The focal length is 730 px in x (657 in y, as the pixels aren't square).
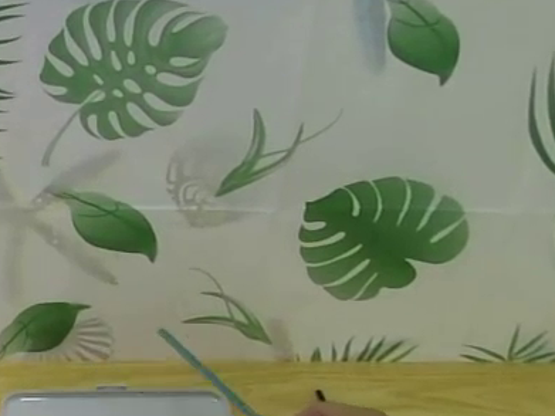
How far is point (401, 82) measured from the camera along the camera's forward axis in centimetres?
65.5

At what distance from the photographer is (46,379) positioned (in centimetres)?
71.7

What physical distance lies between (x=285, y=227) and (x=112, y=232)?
0.505 ft

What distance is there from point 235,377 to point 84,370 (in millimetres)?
149

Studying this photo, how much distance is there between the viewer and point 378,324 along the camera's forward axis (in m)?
0.797

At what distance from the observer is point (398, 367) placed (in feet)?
2.681

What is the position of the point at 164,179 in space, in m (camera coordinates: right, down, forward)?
(-0.094, -0.027, 0.654)

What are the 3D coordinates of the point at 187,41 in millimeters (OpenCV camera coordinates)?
(-67, -147, 593)

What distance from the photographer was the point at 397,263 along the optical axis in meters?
0.757

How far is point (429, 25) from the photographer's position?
0.636 m

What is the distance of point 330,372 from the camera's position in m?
0.795

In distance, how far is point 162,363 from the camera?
2.554 ft

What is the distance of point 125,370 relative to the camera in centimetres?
75.3

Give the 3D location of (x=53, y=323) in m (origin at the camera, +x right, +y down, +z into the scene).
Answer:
(-0.212, 0.130, 0.713)
